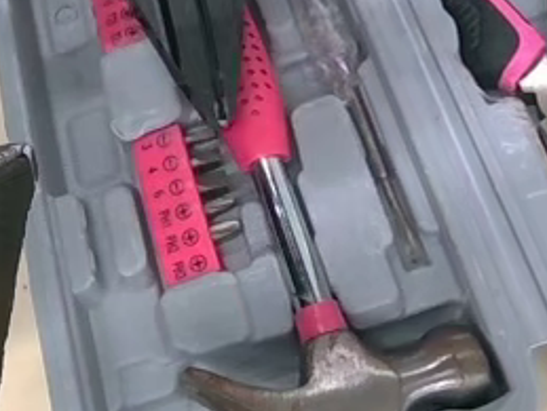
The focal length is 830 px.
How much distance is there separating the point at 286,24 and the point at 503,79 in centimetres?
6.9

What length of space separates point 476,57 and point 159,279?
11.0 cm

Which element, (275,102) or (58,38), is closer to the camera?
(275,102)

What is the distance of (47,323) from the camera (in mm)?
234

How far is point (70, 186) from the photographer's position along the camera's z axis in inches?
9.96

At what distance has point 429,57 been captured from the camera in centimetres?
24.1

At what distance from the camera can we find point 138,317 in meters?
0.24

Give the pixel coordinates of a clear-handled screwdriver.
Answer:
[330,55]

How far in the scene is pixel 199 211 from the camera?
23.7 centimetres

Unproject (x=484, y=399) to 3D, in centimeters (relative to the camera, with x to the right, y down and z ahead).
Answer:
(5.2, 4.7, 21.6)

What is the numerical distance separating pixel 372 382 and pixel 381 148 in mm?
64

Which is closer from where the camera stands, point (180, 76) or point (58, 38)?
point (180, 76)

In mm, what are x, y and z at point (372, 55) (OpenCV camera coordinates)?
(29, -45, 244)

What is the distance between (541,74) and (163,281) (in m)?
0.12

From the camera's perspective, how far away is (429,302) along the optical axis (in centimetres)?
22.5

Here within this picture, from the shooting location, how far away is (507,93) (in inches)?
9.34

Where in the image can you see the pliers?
(480,22)

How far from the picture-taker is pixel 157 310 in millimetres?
235
